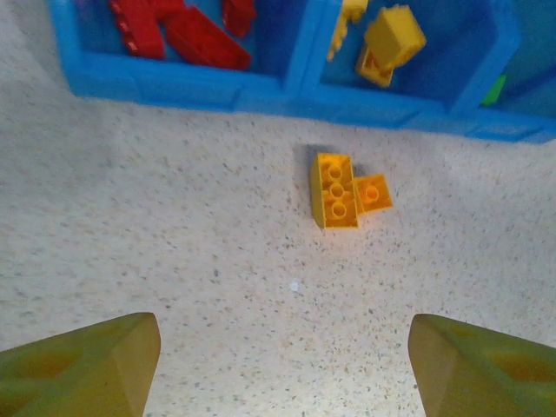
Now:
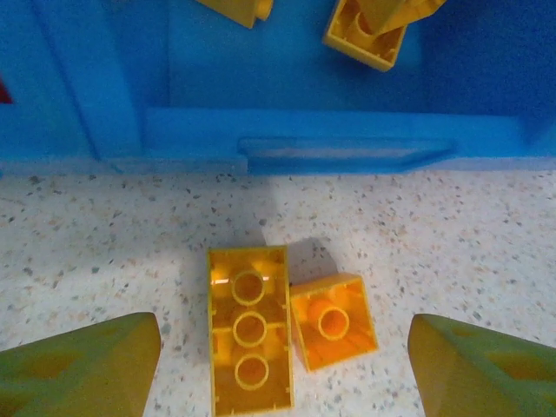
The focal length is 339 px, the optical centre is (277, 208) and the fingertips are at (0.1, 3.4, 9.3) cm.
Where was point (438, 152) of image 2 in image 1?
[413, 114]
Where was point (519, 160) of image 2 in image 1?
[444, 121]
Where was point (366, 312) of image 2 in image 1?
[386, 190]
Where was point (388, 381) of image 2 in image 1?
[395, 238]
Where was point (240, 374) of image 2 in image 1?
[334, 211]
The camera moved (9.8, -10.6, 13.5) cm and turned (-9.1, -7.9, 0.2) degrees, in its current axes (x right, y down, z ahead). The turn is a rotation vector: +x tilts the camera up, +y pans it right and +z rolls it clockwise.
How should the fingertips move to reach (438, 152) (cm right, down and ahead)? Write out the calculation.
Match in image 1: (413, 114)
Lens distortion: small
With the camera's turn undone = (413, 114) rotated by (9.1, 7.9, -0.2) degrees = (481, 43)
Parallax in y = 43 - 152 = -109 px
Pixels from centre = 43 - 208 = -165 px
Depth = (focal length * move down - pixels from centre * move ahead) / parallax = (339 * (-10.6) - (-165) * 13.5) / (-109) = (-3593.4 - (-2227.5)) / (-109) = -1365.9 / (-109) = 12.5 cm
Right of the camera = (x - centre x) * depth / focal length = (438 - 277) * 12.5 / 339 = 5.9 cm
Down from the camera = (y - centre y) * depth / focal length = (152 - 208) * 12.5 / 339 = -2.1 cm
From the fingertips = (right, down, depth) - fingertips = (5.9, -2.1, 12.5) - (0.1, 3.4, 9.3) = (5.8, -5.5, 3.2) cm
Between the fingers? no
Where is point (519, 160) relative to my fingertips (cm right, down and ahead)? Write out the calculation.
Match in image 1: (444, 121)
Lens distortion: small
With the camera's turn undone = (444, 121) rotated by (9.1, 7.9, -0.2) degrees = (519, 49)
Parallax in y = 49 - 160 = -111 px
Pixels from centre = 49 - 208 = -159 px
Depth = (focal length * move down - pixels from centre * move ahead) / parallax = (339 * (-10.6) - (-159) * 13.5) / (-111) = (-3593.4 - (-2146.5)) / (-111) = -1446.9 / (-111) = 13.0 cm
Right of the camera = (x - centre x) * depth / focal length = (519 - 277) * 13.0 / 339 = 9.3 cm
Down from the camera = (y - centre y) * depth / focal length = (160 - 208) * 13.0 / 339 = -1.8 cm
From the fingertips = (right, down, depth) - fingertips = (9.3, -1.8, 13.0) - (0.1, 3.4, 9.3) = (9.2, -5.2, 3.7) cm
Between the fingers? no
